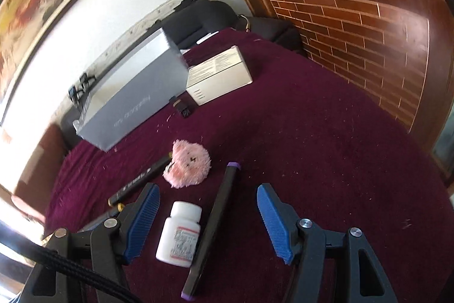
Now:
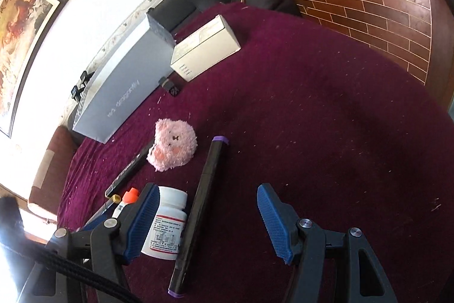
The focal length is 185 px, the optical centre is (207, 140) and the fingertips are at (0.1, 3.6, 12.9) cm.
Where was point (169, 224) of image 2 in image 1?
[188, 236]
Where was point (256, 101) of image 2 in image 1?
[266, 134]
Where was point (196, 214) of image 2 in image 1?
[212, 227]
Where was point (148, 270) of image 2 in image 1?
[158, 273]
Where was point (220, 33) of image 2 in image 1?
[237, 66]
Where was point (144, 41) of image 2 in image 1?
[161, 59]
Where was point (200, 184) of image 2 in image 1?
[216, 202]
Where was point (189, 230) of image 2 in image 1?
[205, 240]
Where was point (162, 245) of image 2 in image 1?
[181, 254]
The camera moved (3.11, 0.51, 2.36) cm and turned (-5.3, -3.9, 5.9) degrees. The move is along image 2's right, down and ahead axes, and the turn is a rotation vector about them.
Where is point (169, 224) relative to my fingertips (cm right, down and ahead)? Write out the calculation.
In image 1: (188, 236)
Lens distortion: large, but it mostly cancels out here
Without the rotation = (188, 236) rotated by (5.3, 3.9, -5.9) degrees = (210, 216)
Disparity in x = 210 − 169 = 41 px
Pixels from centre = 210 − 207 = 3 px
Depth = (focal length × move right − pixels from centre × move ahead) ÷ disparity = (185 × 3.11 − 3 × 2.36) ÷ 41 = (575.35 − 7.08) ÷ 41 = 568.27 ÷ 41 = 13.9 cm
Right of the camera ≈ -3.1 cm
Down from the camera ≈ 6.9 cm
Offset = (right, down, depth) − fingertips = (-3.1, 6.9, 13.9) − (0.1, 3.6, 12.9) = (-3.2, 3.3, 1.0) cm
Is that point where the fingertips would close? no
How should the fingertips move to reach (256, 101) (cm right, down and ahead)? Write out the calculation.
In image 1: (266, 134)
Lens distortion: small
Without the rotation = (266, 134) rotated by (5.3, 3.9, -5.9) degrees = (279, 110)
Disparity in x = 279 − 256 = 23 px
Pixels from centre = 279 − 207 = 72 px
Depth = (focal length × move right − pixels from centre × move ahead) ÷ disparity = (185 × 3.11 − 72 × 2.36) ÷ 23 = (575.35 − 169.92) ÷ 23 = 405.43 ÷ 23 = 17.6 cm
Right of the camera ≈ 4.9 cm
Down from the camera ≈ -3.9 cm
Offset = (right, down, depth) − fingertips = (4.9, -3.9, 17.6) − (0.1, 3.6, 12.9) = (4.8, -7.5, 4.7) cm
Is that point where the fingertips would close? no
